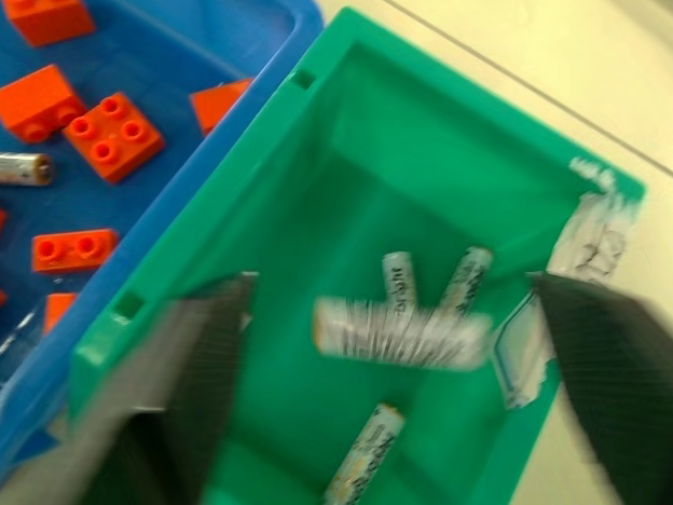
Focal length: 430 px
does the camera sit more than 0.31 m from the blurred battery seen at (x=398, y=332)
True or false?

false

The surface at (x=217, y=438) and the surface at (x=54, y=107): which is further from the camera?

the surface at (x=54, y=107)

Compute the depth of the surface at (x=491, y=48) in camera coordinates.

about 0.247 m

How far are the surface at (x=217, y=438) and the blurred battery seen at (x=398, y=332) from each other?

about 0.112 m

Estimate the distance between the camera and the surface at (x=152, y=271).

about 0.116 m

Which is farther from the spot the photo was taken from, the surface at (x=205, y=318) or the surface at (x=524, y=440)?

the surface at (x=524, y=440)

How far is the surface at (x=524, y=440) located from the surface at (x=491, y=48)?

about 0.214 m

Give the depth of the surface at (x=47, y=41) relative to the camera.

about 0.203 m

